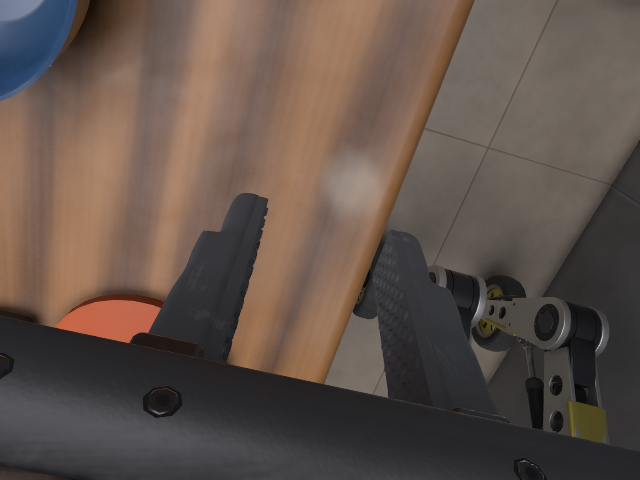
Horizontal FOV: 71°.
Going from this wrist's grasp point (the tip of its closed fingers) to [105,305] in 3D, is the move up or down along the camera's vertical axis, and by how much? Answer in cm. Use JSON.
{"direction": "down", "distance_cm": 3.7}

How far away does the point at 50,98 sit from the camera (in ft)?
0.691

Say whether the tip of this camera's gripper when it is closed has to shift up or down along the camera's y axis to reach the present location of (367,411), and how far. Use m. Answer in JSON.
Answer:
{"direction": "down", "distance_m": 0.025}

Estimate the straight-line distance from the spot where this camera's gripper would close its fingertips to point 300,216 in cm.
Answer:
8.3

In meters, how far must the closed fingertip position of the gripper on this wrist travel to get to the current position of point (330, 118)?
0.081

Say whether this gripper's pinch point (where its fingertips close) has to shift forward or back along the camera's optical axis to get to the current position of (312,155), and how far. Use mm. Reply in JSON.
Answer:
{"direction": "forward", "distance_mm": 66}

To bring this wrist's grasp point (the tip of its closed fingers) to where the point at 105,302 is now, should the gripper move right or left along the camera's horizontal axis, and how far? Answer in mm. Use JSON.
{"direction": "left", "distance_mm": 121}

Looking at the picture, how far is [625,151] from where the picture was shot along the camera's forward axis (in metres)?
1.129

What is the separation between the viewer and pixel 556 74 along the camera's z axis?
105.3cm

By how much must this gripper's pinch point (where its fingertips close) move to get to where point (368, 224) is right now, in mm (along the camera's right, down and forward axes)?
(24, -8, 82)

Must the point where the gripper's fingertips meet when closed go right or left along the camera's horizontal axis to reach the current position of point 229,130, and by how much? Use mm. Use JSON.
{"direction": "left", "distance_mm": 44}

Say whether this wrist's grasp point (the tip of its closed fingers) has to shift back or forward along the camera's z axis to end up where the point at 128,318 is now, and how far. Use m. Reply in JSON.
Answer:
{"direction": "forward", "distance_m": 0.103}

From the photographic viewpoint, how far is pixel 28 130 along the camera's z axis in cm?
21.8

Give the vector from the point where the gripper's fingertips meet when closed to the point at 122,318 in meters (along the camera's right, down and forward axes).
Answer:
(-0.113, 0.045, 0.103)

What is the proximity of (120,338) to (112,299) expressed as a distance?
0.084 feet

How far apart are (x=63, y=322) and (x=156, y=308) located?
5.7 cm

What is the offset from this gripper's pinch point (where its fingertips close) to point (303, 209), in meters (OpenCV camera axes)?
(-0.009, -0.015, 0.079)

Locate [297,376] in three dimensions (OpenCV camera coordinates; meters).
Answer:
(-0.014, 0.086, 0.284)

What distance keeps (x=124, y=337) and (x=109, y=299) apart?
2.5cm

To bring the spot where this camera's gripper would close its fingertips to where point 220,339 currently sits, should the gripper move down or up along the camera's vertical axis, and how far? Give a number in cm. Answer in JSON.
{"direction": "down", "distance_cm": 2.0}
